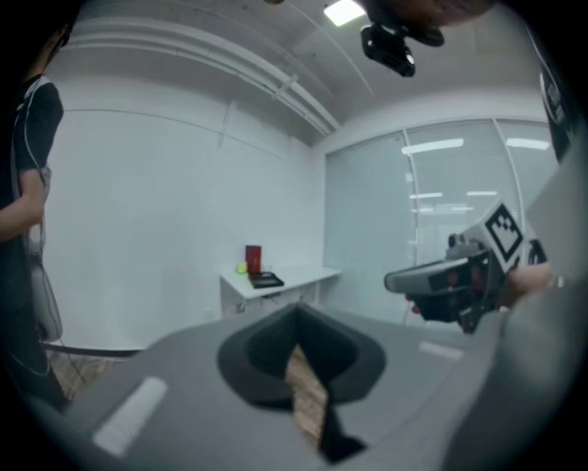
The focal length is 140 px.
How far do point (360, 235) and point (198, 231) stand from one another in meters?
1.62

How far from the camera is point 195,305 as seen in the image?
1.00 meters

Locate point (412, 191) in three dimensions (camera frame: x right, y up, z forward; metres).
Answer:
(1.163, 0.432, 1.087)

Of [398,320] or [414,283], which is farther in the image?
[398,320]

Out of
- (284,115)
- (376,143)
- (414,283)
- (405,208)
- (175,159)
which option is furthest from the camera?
(284,115)

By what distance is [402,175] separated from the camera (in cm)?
115.1

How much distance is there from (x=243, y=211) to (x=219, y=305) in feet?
3.17

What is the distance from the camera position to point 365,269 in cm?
141.5

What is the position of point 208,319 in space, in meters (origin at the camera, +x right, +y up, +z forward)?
(-0.819, -0.796, 1.066)

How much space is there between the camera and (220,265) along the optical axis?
1182mm

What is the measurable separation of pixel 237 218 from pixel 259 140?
0.97 meters

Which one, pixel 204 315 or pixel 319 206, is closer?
pixel 204 315

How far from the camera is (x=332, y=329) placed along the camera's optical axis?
0.06 metres

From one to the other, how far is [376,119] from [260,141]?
1.49 meters

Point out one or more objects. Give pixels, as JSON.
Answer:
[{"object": "desk", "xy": [285, 280]}]

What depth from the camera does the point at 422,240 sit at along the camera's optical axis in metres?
1.02

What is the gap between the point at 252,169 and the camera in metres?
1.38

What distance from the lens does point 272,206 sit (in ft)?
5.21
